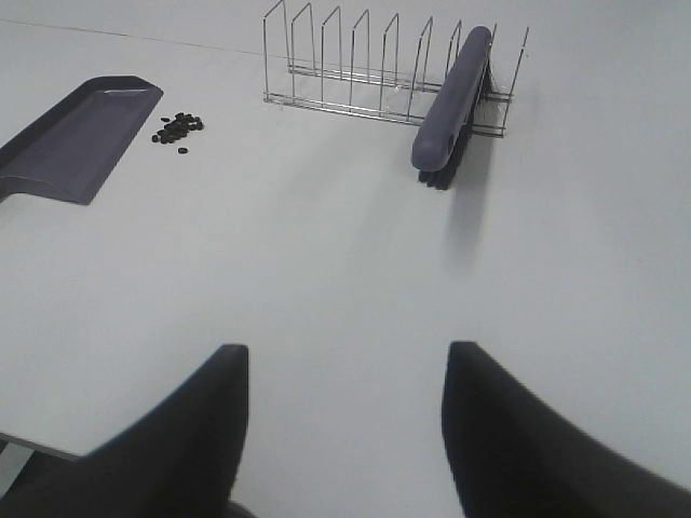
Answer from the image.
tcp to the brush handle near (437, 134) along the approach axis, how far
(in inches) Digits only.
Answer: 12.3
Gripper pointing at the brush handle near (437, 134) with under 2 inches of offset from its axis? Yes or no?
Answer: No
